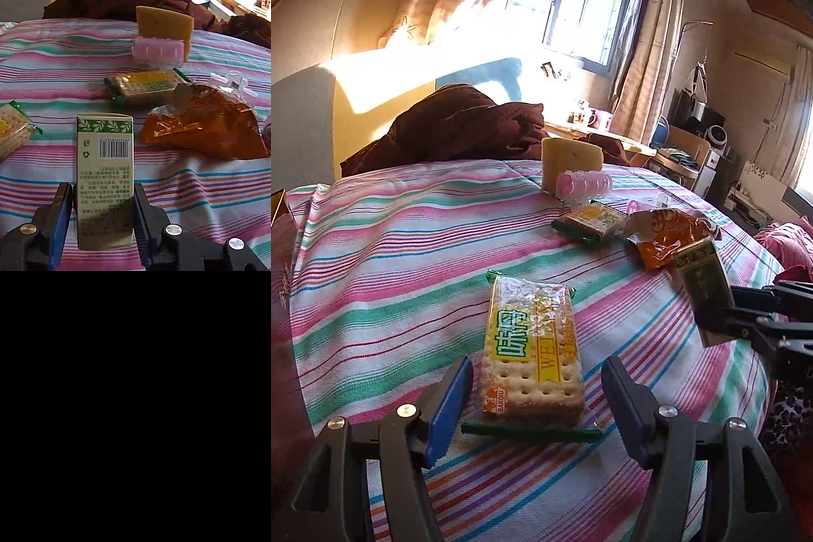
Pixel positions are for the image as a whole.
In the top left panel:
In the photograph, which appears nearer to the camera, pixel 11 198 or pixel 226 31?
pixel 11 198

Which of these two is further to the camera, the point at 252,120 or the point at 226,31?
the point at 226,31

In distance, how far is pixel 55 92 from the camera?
237 mm

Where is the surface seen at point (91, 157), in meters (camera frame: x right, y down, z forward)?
(-0.021, 0.011, 0.103)

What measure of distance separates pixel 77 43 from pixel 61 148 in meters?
0.23

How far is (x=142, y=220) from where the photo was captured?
88mm

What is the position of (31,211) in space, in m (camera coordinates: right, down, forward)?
(-0.074, 0.057, 0.137)

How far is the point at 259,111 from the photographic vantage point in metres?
0.27

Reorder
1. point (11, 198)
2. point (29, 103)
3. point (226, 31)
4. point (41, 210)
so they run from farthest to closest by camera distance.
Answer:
point (226, 31)
point (29, 103)
point (11, 198)
point (41, 210)

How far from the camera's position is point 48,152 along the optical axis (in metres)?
0.18

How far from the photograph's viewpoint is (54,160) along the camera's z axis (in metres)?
0.17

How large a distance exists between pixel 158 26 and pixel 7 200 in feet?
0.88

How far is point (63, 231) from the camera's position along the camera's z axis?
8.3cm

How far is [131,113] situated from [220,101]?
95mm

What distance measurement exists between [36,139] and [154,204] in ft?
0.39

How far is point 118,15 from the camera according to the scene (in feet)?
1.36

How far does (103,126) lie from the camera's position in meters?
0.11
